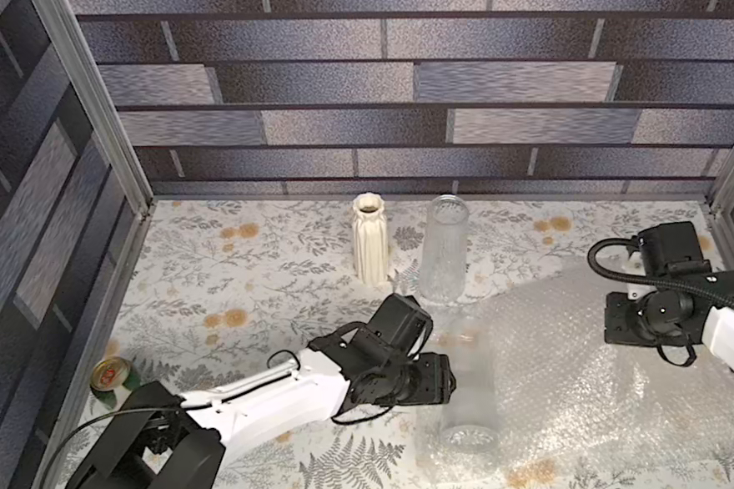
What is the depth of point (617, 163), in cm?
121.9
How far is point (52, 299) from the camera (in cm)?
96.2
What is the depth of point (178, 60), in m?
1.034
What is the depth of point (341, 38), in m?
1.012
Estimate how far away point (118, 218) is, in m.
1.206
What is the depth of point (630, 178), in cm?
125.1
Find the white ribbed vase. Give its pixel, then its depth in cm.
(369, 209), 98.7 cm
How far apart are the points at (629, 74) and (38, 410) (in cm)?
111.7
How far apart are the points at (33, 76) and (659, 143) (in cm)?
109.2
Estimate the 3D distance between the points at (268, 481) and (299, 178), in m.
0.605
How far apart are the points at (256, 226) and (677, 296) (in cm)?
81.4
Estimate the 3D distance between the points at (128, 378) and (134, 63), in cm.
53.7
